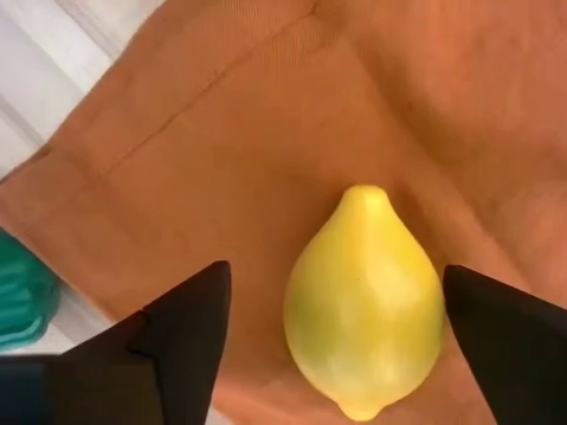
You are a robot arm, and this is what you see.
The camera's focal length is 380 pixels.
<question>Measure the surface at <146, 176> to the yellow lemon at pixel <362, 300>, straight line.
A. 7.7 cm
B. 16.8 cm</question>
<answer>A</answer>
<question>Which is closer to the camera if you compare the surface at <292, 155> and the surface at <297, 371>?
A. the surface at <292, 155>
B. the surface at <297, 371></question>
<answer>A</answer>
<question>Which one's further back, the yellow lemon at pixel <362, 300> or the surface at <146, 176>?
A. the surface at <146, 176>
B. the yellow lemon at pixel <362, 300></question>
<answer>A</answer>
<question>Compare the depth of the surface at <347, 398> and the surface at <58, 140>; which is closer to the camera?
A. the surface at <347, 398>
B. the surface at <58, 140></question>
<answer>A</answer>
